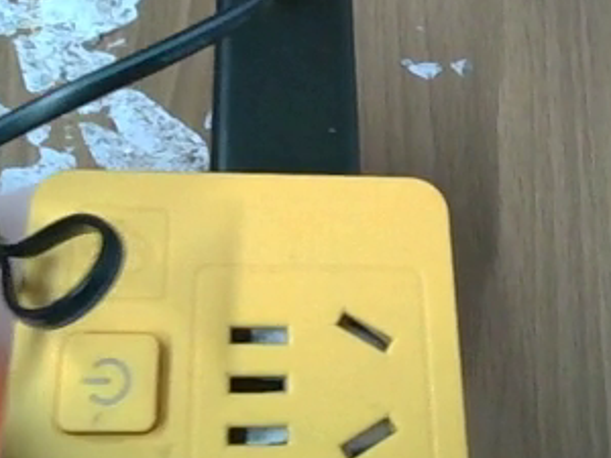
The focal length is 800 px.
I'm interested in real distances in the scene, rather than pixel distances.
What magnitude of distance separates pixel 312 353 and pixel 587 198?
134 millimetres

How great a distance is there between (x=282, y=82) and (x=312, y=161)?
0.016 metres

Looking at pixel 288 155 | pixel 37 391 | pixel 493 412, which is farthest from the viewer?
pixel 493 412

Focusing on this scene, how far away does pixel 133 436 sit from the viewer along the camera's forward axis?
0.100 m

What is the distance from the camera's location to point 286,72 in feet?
0.446

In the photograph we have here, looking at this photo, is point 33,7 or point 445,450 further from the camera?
point 33,7

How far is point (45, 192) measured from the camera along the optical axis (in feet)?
0.354

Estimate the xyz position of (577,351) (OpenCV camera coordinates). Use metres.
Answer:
(0.068, 0.030, 0.201)

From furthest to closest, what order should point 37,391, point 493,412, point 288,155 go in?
point 493,412, point 288,155, point 37,391

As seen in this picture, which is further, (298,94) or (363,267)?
(298,94)

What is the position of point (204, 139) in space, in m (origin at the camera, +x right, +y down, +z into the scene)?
(-0.026, -0.024, 0.208)

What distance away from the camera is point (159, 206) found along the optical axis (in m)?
0.109

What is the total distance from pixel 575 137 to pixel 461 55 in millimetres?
39

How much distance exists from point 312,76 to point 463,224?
85 mm

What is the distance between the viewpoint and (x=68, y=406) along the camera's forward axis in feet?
0.325

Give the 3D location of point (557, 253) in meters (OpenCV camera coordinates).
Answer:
(0.066, 0.006, 0.208)

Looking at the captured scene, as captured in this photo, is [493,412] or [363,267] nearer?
[363,267]

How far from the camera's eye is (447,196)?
0.689 feet

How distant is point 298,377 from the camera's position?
10.5 centimetres

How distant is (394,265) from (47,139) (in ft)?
0.407

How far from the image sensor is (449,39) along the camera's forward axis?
0.736 feet

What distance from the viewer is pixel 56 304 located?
101 millimetres
